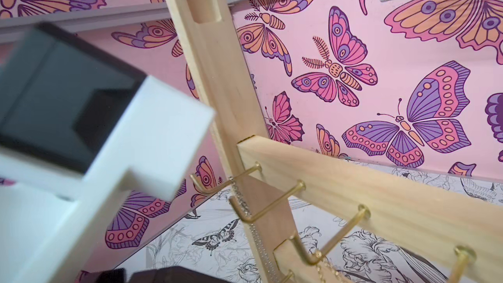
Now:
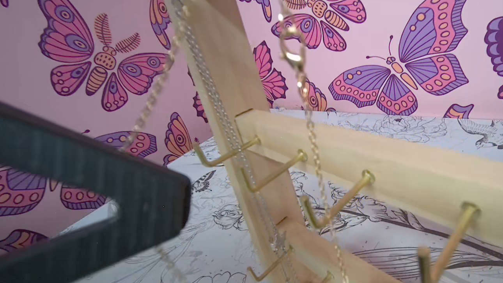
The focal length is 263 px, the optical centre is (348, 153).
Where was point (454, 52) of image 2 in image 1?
[457, 118]
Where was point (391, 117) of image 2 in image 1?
[399, 171]
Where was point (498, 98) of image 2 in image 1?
[499, 161]
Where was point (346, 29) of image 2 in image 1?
[359, 88]
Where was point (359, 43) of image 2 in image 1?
[371, 101]
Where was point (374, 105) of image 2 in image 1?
[384, 155]
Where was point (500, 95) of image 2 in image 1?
[500, 159]
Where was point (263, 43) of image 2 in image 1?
[283, 92]
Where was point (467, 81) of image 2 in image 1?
[469, 144]
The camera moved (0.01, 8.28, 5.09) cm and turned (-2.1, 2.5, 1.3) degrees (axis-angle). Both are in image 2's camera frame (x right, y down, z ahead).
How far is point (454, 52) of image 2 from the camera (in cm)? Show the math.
Match in image 1: (457, 118)
Lens distortion: small, but non-square pixels can throw off triangulation
Depth by eye ≈ 47.9 cm
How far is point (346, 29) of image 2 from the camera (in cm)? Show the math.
Match in image 1: (359, 88)
Lens distortion: small, but non-square pixels can throw off triangulation
Depth by eye ≈ 55.3 cm
